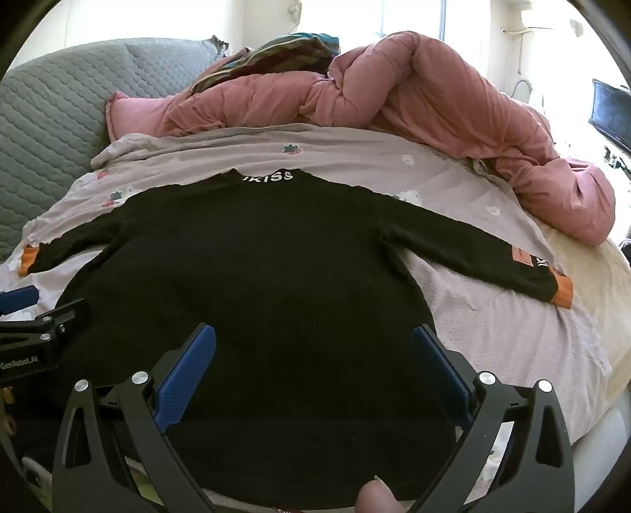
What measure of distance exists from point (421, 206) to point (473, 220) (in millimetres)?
102

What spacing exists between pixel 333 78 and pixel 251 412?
0.756 metres

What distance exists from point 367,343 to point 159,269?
9.13 inches

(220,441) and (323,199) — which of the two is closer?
(220,441)

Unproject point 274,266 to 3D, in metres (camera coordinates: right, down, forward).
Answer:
(-0.040, 0.007, 0.250)

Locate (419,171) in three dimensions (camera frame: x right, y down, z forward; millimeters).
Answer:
(245, -204, 492)

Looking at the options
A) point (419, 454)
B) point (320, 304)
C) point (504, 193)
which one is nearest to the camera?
point (419, 454)

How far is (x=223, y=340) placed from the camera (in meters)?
0.182

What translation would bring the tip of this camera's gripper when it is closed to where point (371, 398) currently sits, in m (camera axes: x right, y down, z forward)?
(0.041, 0.063, 0.020)

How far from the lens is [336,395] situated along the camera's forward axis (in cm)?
15.2

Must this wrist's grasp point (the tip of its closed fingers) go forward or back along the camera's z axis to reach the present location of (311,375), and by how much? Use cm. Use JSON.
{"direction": "forward", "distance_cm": 3.4}

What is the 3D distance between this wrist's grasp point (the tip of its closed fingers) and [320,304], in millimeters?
84

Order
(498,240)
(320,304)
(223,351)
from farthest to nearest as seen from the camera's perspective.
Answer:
1. (498,240)
2. (320,304)
3. (223,351)

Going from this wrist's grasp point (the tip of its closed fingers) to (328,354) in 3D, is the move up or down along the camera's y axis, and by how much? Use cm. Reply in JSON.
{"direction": "down", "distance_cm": 3.6}

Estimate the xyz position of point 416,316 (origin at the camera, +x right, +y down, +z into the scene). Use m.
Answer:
(0.094, 0.052, 0.201)

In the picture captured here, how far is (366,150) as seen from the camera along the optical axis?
0.557 metres

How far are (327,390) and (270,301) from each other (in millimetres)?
94

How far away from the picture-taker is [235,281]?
0.230 m

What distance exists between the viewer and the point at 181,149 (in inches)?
22.57

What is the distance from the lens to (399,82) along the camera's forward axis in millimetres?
513

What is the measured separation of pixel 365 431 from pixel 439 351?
0.093 meters

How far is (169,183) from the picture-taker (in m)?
0.431

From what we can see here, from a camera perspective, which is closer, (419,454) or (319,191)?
(419,454)

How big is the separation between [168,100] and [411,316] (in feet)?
3.505

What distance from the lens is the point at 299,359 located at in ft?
0.564

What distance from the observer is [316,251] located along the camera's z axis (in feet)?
0.905

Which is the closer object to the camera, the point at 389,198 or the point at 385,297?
the point at 385,297
